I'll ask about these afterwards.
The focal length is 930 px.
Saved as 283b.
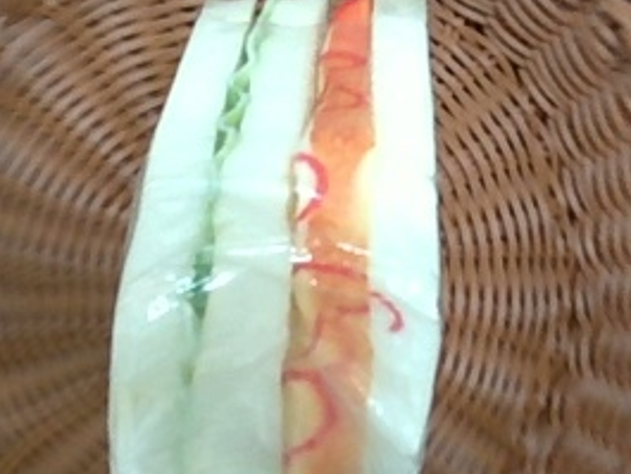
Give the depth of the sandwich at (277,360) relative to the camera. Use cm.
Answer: 12.8 cm
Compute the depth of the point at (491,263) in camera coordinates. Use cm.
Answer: 29.9 cm
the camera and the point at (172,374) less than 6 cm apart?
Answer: No
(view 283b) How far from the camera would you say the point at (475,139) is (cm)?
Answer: 29.6 cm
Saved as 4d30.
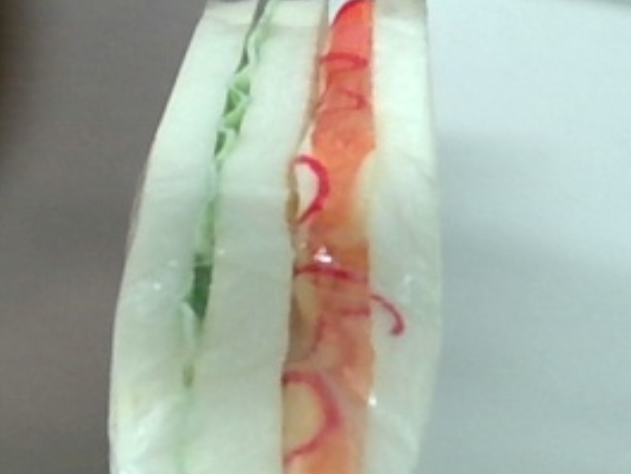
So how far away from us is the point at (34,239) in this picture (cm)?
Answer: 41.8 cm
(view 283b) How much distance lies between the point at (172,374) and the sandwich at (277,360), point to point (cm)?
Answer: 1.4 cm
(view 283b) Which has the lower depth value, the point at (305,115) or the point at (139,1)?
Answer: The point at (305,115)
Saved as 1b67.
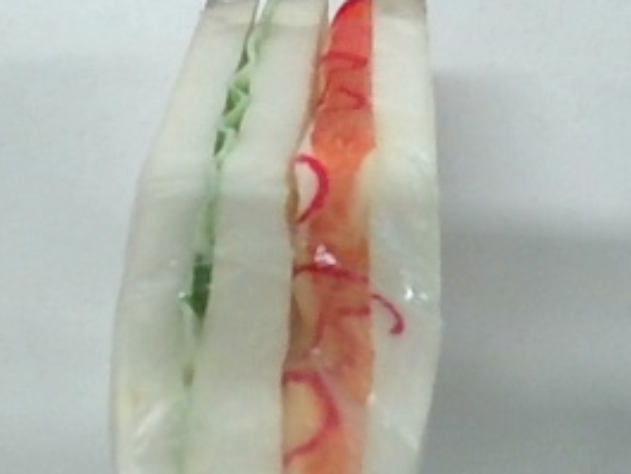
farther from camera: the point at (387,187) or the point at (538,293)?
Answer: The point at (538,293)
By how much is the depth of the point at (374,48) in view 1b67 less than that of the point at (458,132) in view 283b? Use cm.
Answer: 13.2 cm
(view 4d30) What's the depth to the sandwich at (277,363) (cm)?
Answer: 12.6 cm
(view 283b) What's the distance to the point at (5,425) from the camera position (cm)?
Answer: 30.5 cm
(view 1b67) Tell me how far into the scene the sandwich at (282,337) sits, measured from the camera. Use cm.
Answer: 12.9 cm
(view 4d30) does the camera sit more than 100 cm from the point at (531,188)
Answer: No
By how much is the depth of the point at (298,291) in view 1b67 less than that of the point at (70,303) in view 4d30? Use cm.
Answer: 29.1 cm
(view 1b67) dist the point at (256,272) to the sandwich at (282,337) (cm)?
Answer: 1.1 cm
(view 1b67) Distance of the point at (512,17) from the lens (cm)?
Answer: 28.6 cm
